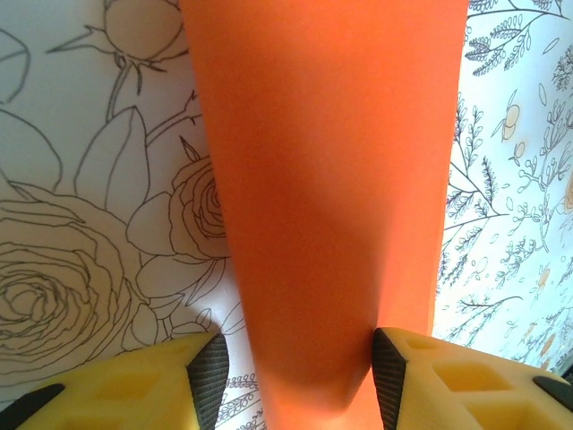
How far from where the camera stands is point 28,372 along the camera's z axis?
68 millimetres

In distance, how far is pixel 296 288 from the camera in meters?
0.087

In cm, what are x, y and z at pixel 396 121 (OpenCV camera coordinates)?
(2.8, -2.5, 9.1)

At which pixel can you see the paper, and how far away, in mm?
(321, 179), 80 mm

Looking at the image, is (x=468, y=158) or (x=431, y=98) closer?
(x=431, y=98)

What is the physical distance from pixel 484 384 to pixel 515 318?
0.190 metres

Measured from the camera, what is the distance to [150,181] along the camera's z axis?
6.9 cm

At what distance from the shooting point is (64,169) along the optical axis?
0.060 metres

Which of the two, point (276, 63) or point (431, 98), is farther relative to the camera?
point (431, 98)

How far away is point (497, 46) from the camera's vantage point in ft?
0.377

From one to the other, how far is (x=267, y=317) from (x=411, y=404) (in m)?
0.039

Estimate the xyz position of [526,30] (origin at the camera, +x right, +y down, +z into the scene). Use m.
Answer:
(0.083, -0.065, 0.121)

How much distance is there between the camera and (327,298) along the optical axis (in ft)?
0.300

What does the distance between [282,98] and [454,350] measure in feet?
0.208

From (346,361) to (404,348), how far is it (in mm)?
30

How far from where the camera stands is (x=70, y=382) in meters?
0.064

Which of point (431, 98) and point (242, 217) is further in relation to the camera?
point (431, 98)

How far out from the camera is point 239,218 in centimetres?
7.7
